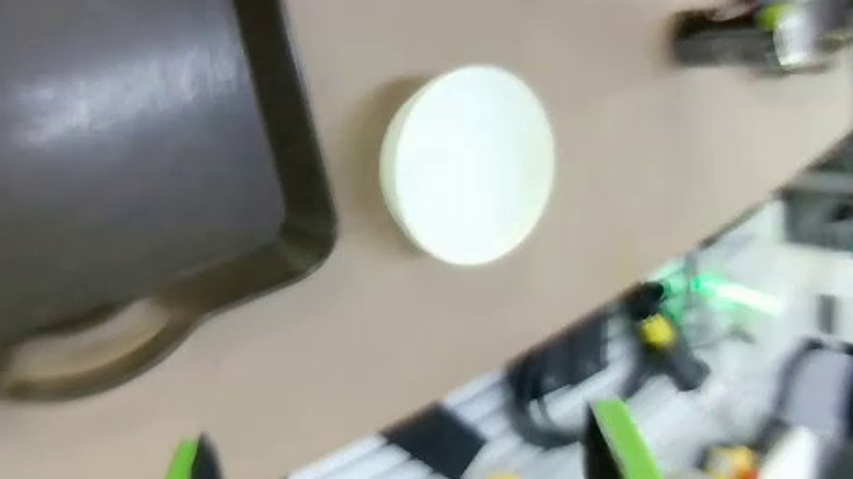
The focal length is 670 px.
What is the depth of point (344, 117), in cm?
38.2
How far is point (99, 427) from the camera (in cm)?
32.5
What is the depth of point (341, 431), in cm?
40.0
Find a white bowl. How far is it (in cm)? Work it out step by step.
Location: (469, 166)
Opposite edges: (467, 65), (467, 264)
Span in the image = 264 - 65 = 199 px
Actual span ≈ 11.0 cm
Depth = focal length * actual span / span in the image = 670 * 11.0 / 199 = 37.0 cm
